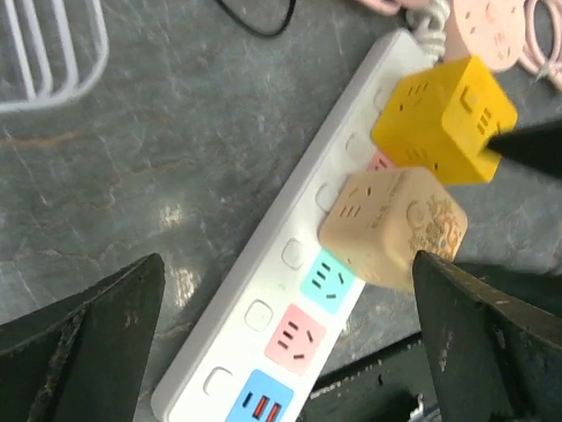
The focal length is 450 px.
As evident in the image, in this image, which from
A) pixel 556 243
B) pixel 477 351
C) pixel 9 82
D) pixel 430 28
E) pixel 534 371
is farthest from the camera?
pixel 556 243

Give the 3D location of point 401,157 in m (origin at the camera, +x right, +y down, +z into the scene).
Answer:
(0.081, -0.036, 0.300)

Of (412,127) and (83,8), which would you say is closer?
(83,8)

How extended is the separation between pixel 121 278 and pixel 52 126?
0.502ft

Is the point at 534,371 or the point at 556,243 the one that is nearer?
the point at 534,371

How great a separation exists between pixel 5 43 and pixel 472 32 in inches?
13.09

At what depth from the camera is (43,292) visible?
0.231m

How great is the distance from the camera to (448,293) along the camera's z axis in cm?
11.3

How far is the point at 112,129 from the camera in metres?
0.249

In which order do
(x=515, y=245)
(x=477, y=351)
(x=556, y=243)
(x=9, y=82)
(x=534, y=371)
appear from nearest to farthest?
(x=534, y=371) < (x=477, y=351) < (x=9, y=82) < (x=515, y=245) < (x=556, y=243)

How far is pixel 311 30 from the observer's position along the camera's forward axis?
0.317 metres

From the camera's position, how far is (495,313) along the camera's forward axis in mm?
90

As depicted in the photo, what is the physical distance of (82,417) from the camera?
9.3 centimetres

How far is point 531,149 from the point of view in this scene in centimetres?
22.7

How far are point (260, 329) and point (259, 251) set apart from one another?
4.4 centimetres

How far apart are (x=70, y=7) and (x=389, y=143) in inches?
7.96

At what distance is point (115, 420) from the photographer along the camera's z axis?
11.0cm

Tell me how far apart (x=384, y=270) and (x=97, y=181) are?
0.539 ft

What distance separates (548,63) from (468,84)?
0.247 metres

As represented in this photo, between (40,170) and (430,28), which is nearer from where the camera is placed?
(40,170)

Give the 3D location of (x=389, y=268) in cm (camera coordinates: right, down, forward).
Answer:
(5.9, 3.1, 24.4)

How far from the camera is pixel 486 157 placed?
273 mm

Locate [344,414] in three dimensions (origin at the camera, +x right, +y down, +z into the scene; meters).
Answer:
(0.046, 0.147, 0.325)
